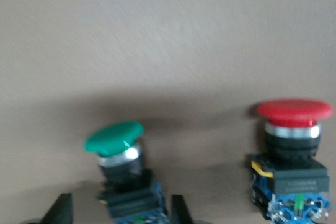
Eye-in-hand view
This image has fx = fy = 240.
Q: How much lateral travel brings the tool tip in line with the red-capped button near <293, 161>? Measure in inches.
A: I need to move sideways to line up with the red-capped button near <293, 161>, and the move is 4.2 in right.
